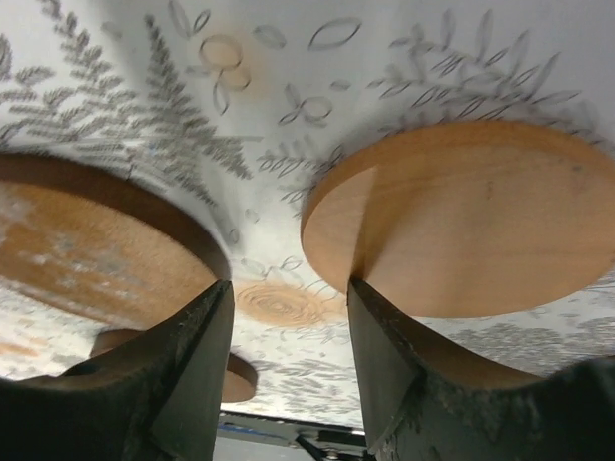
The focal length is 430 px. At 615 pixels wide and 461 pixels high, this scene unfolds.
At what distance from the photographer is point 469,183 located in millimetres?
105

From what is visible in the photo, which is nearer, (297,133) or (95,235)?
(297,133)

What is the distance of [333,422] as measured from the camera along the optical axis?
14.73 inches

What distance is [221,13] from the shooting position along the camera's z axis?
0.084 metres

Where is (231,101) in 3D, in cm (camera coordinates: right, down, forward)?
(-1.8, -3.1, 10.1)

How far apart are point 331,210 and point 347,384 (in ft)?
0.616

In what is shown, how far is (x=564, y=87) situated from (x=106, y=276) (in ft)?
0.516

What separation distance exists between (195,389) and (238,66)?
0.070m

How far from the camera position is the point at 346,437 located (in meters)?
0.399

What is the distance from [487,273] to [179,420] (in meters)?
0.100

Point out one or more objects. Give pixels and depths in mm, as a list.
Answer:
- tan coaster (484, 219): 114 mm
- darker coaster (64, 238): 143 mm

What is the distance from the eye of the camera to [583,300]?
0.155 meters

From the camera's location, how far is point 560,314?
165 mm

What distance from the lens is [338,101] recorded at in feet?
0.321

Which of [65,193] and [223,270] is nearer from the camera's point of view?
[65,193]

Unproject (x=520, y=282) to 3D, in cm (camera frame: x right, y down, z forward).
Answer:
(6.7, 1.6, 13.7)

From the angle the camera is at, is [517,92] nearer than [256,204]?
Yes

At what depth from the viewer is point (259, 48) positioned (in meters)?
0.089
